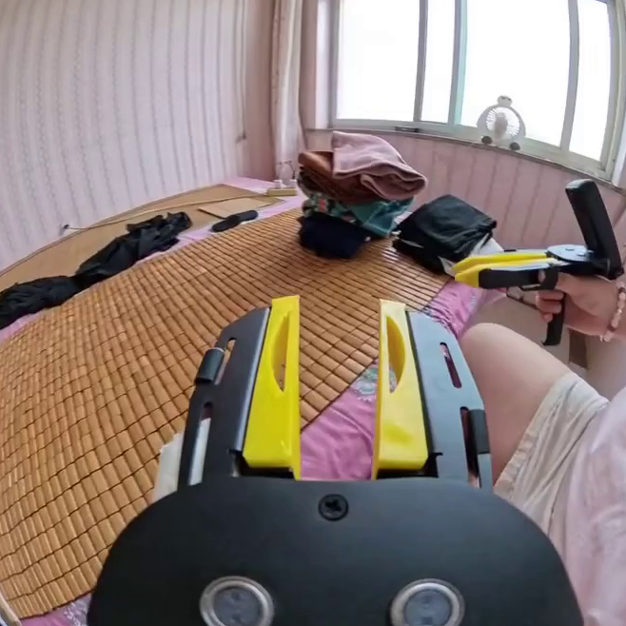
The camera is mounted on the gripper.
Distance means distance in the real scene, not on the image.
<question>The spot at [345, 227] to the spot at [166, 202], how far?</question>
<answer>1.782 meters</answer>
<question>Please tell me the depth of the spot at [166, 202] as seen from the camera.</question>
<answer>1.962 meters</answer>
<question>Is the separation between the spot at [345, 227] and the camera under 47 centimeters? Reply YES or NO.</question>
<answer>NO</answer>
